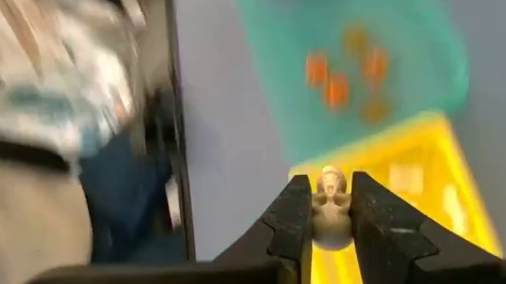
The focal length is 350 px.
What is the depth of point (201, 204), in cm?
40.1
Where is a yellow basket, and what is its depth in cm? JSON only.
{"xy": [410, 157], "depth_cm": 22.7}
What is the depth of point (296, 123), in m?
0.328
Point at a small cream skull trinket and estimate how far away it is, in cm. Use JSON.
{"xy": [331, 202], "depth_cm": 9.6}
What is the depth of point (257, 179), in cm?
35.1
